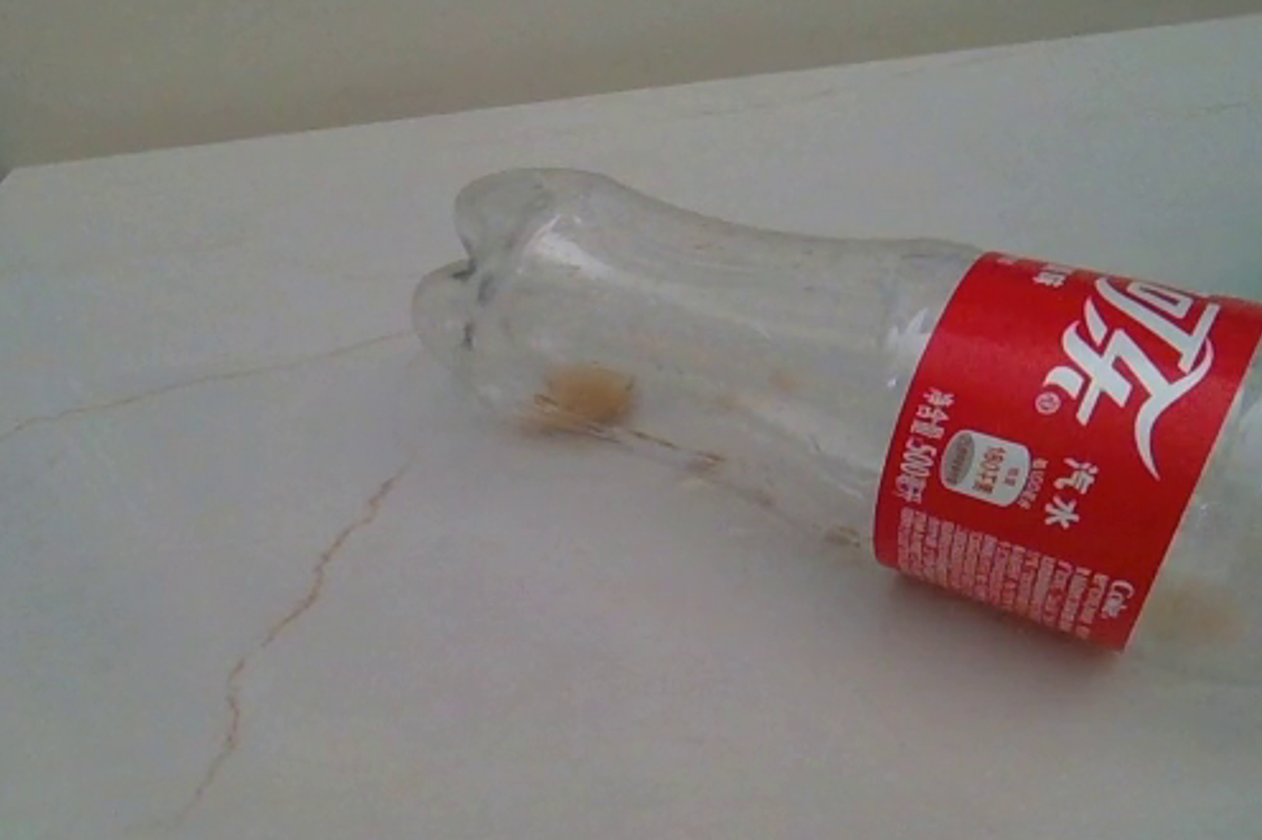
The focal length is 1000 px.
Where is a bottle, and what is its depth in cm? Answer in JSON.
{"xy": [1105, 459], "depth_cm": 15.2}
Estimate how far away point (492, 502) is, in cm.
24.1
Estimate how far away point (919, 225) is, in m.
0.297
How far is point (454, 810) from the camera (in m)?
0.185
